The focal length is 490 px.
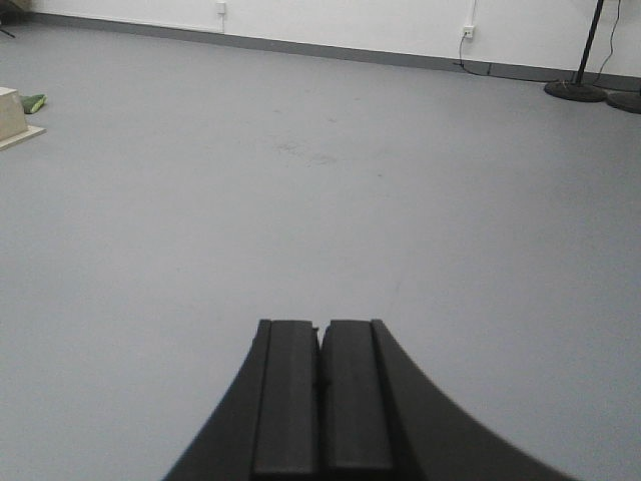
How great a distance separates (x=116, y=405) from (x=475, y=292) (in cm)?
104.2

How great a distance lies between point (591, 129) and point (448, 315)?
1.97 meters

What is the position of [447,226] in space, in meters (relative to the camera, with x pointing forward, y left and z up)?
(1.849, -0.477, -0.005)

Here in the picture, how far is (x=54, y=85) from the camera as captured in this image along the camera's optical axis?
3215 millimetres

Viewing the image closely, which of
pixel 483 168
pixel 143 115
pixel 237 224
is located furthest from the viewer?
pixel 143 115

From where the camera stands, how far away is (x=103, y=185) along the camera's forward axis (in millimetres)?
2051

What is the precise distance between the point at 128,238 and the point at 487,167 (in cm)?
160.3

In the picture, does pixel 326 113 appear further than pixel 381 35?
No

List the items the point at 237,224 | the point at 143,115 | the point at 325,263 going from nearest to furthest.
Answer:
the point at 325,263, the point at 237,224, the point at 143,115

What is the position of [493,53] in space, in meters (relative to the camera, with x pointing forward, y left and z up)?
(3.733, -1.304, 1.298)

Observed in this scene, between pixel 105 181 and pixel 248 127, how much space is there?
0.86 m

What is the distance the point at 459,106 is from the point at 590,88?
104.4cm

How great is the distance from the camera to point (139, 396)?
1.16 metres

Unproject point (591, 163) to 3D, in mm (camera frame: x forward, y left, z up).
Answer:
(2397, -1309, 299)

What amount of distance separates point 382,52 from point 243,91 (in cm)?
135.0

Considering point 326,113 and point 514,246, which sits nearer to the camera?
point 514,246

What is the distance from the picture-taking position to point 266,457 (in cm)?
9.9

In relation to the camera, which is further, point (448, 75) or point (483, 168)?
point (448, 75)

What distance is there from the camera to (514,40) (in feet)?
11.97

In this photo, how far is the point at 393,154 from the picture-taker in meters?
2.42

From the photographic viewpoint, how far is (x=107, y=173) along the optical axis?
7.027 feet

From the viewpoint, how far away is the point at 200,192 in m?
2.02

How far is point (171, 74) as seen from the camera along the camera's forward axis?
352.8 centimetres
